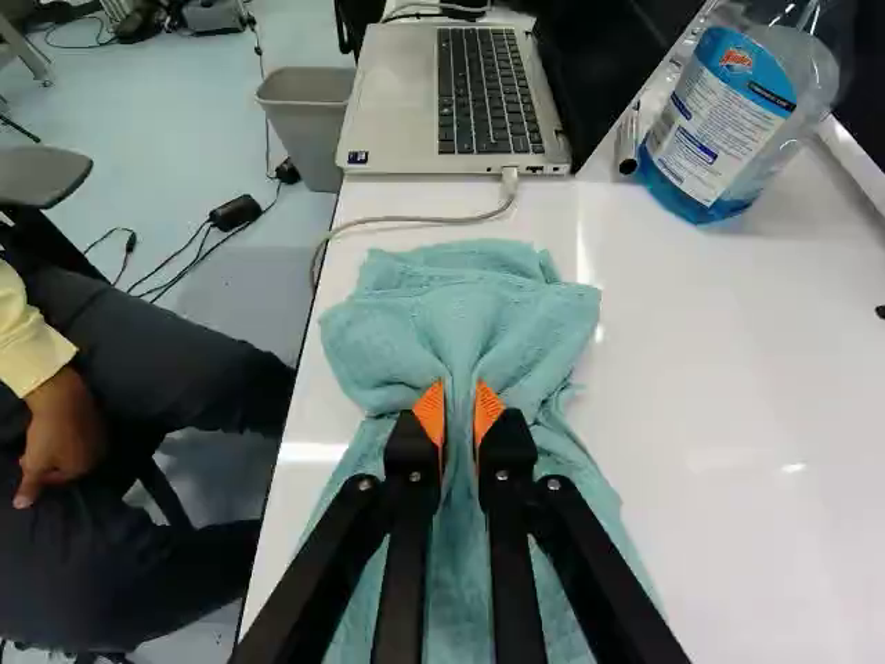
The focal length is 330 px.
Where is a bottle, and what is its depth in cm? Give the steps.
Location: (721, 116)
Opposite edges: (679, 78), (790, 158)
Apparent size = √((790 - 679)² + (158 - 78)²) = 137 px
Actual size ≈ 10.3 cm
Depth = focal length · actual size / apparent size = 330 · 10.3 / 137 = 24.8 cm
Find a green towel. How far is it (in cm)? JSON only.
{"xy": [457, 298], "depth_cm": 22.7}
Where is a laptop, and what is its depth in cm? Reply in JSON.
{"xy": [451, 96], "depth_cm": 36.0}
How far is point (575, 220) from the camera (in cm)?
29.0
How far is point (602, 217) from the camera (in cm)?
29.2
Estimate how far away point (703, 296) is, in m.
0.254
